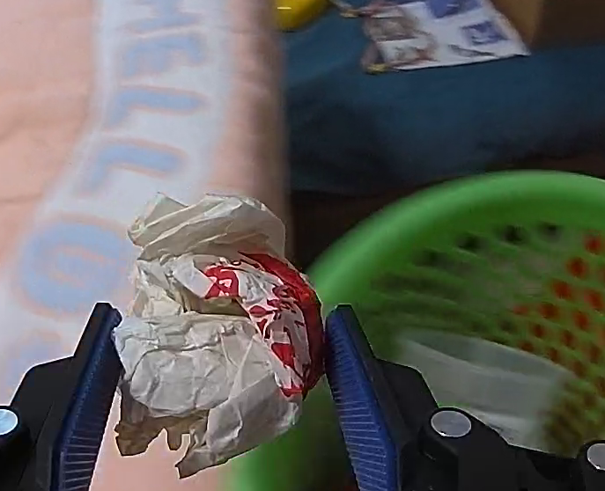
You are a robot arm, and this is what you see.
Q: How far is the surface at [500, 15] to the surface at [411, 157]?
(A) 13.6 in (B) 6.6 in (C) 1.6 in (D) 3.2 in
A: A
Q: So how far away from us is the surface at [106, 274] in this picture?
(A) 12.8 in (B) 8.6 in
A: B
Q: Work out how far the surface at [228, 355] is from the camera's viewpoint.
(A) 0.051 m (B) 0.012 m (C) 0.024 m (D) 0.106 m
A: D
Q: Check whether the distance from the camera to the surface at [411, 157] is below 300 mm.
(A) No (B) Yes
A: A
